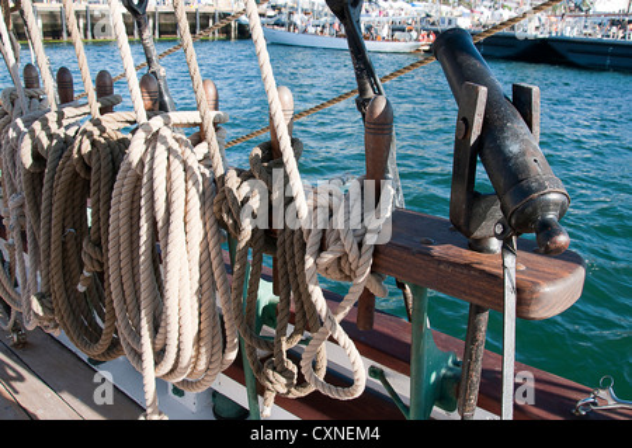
depth at the spot at (400, 353): 1.89 metres
depth at the wooden belaying pin at (374, 174): 1.57 metres
depth at the cannon barrel: 1.39 metres
depth at the white rope loop at (179, 281): 1.68 metres
depth at the spot at (503, 145): 1.40 metres
depth at the spot at (33, 208): 2.04 metres
